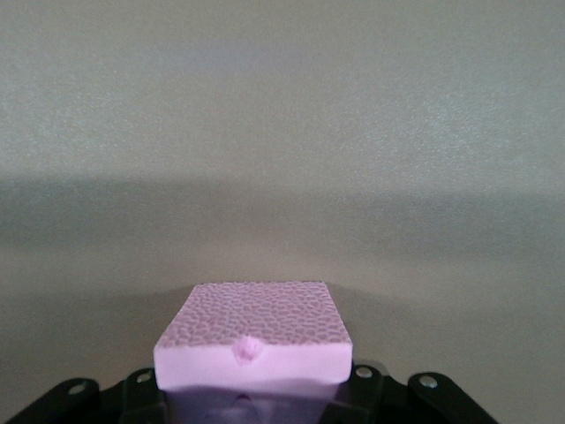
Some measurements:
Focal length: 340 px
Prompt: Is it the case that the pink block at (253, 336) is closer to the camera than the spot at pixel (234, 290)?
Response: yep

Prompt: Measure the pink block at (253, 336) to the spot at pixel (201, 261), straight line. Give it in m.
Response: It comes to 0.059 meters.

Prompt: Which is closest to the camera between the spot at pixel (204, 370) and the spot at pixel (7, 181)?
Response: The closer one is the spot at pixel (204, 370).

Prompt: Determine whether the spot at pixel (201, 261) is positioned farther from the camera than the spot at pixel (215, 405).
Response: yep

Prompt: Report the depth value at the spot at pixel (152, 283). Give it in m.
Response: It's roughly 0.157 meters from the lens.

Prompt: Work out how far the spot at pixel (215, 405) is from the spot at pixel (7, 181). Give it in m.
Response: Looks like 0.132 meters.

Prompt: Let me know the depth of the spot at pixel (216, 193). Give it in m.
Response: I'd estimate 0.153 meters.

